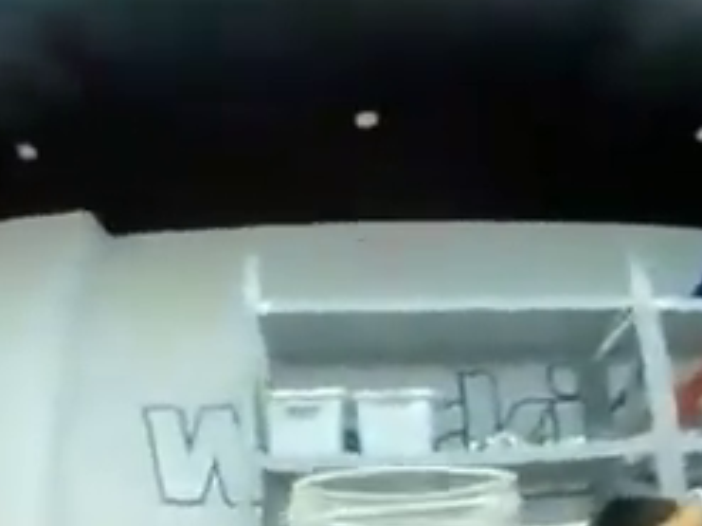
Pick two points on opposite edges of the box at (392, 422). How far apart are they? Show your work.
True span ≈ 26.9 cm
Edges: (356, 422), (436, 422)
Span in pixels = 436 - 356 = 80 px
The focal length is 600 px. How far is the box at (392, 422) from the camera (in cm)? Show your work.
Distance = focal length × true span / span in pixels = 600 × 26.9 / 80 = 201.8 cm
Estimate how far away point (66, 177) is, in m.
2.552
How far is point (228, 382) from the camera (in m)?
2.646
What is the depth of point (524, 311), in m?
2.106
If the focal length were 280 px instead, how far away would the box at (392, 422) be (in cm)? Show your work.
Distance = focal length × true span / span in pixels = 280 × 26.9 / 80 = 94.2 cm
